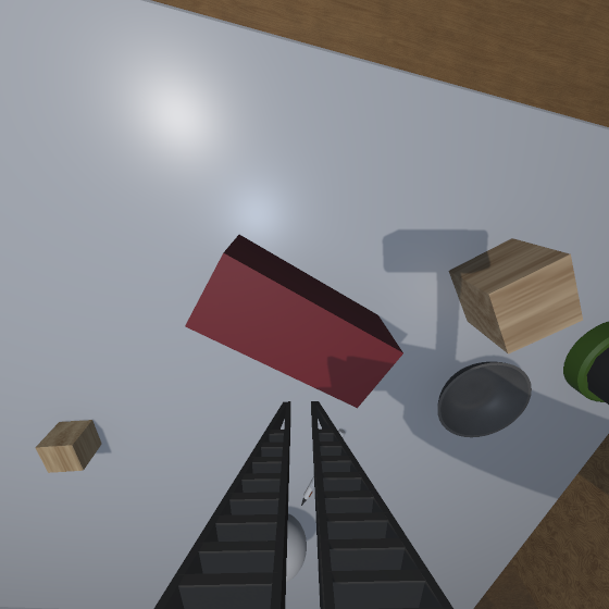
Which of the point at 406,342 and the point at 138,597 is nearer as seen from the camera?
the point at 406,342

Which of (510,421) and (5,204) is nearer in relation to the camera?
(5,204)

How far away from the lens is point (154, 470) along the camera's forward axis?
0.34 meters

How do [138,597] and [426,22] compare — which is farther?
[426,22]

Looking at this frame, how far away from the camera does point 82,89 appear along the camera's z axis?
20.2 cm

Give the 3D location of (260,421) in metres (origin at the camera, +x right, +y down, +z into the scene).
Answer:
(-0.047, 0.126, 0.323)

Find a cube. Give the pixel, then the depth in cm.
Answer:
(69, 446), 28.0 cm

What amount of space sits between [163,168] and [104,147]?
41 mm

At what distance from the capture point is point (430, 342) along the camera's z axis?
0.29 m

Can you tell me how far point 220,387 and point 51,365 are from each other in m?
0.16

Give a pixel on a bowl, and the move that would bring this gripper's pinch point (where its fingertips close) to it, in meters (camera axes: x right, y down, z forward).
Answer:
[483,398], offset (0.193, 0.053, 0.181)

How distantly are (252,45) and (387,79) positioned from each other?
94mm

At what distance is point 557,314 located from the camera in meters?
0.22

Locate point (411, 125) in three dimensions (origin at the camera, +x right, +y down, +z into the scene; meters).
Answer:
(0.079, -0.132, 0.221)

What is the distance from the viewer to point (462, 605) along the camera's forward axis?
0.50 m

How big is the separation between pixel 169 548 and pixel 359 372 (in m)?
0.39

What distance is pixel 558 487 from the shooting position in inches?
15.50

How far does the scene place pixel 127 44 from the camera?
0.638 ft

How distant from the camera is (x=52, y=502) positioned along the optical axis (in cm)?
35.5

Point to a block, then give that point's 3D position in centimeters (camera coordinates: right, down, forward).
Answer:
(294, 323), at (-0.7, 1.3, 20.6)
